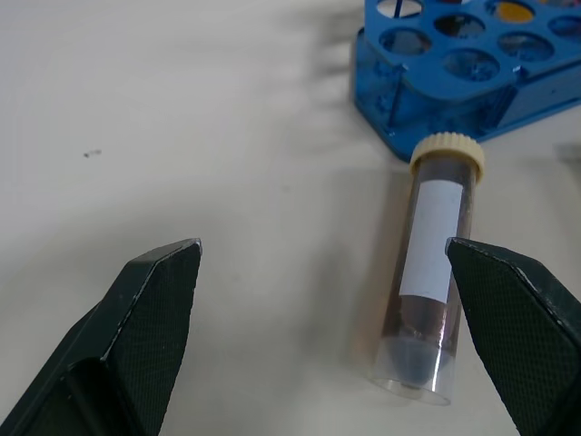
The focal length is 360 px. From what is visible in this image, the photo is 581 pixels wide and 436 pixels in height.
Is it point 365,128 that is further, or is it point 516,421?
point 365,128

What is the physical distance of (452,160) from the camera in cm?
16.8

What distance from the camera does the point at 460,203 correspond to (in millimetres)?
155

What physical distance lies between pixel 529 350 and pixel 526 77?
17.0 centimetres

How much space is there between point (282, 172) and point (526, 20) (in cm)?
17.0

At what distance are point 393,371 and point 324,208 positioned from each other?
0.274 feet

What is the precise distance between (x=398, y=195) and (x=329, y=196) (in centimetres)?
3.6

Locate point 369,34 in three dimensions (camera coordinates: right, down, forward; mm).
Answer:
(44, -105, 203)

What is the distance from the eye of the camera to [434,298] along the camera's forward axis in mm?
134

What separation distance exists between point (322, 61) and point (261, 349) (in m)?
0.199

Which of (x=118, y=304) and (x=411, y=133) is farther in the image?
(x=411, y=133)

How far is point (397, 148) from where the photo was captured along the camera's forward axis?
20.2 centimetres

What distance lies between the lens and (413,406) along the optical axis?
0.443 ft

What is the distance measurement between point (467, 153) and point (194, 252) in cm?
13.4

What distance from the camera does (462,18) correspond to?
0.213 m

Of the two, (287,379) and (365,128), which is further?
(365,128)

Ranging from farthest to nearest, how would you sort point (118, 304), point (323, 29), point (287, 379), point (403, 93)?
point (323, 29), point (403, 93), point (287, 379), point (118, 304)

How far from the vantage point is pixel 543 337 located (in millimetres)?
63

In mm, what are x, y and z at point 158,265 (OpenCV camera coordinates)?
(-27, 10, 74)

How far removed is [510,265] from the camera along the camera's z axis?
0.239ft

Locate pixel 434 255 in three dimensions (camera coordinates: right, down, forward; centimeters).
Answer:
(5.7, 1.5, 14.2)

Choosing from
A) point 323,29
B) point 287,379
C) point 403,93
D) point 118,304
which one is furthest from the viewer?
point 323,29

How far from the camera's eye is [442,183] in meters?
0.163
